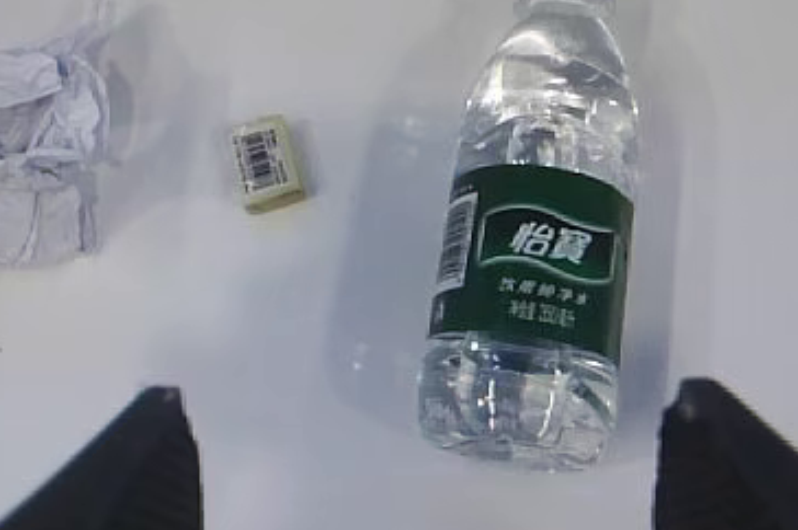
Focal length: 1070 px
Of right or left, which half of the picture contains the bottle at pixel column 520, row 388?
Answer:
Right.
To set a cup down as far from the bottle at pixel column 520, row 388 as possible, which side of the image should it go on, right or left?
Answer:
Left.
